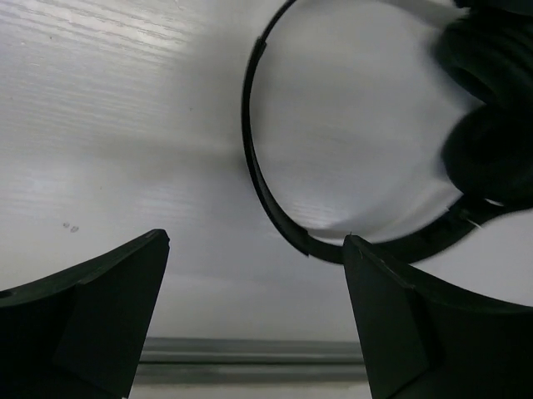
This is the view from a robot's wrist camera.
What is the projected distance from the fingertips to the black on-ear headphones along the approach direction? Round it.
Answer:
Close to 7 centimetres.
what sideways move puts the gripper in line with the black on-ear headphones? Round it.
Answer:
It comes to 11 centimetres right.
